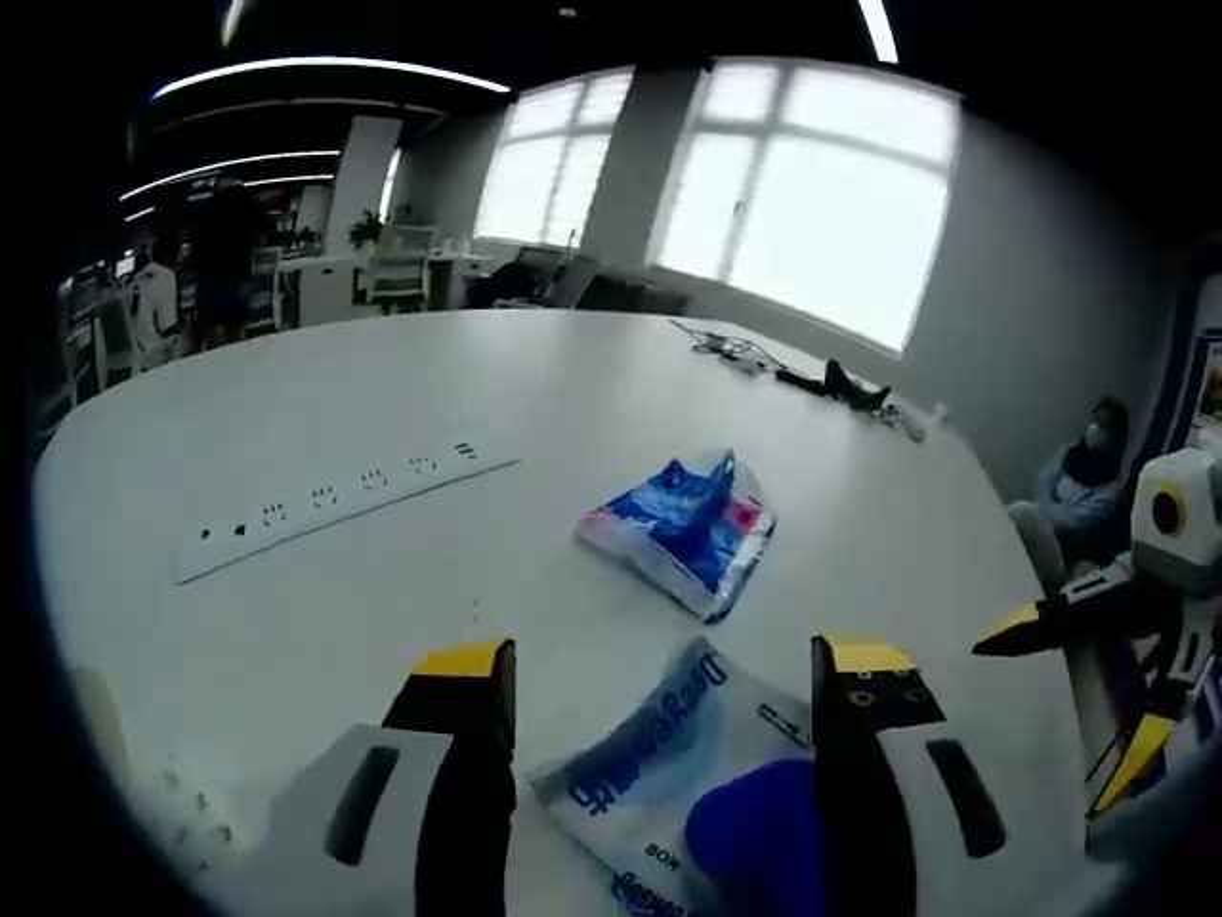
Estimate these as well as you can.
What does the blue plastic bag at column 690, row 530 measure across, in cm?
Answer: ~10.3 cm
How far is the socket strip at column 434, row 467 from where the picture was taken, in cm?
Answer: ~27.7 cm
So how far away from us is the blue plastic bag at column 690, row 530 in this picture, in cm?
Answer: ~25.6 cm
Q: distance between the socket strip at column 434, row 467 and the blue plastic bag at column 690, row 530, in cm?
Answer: ~19.6 cm
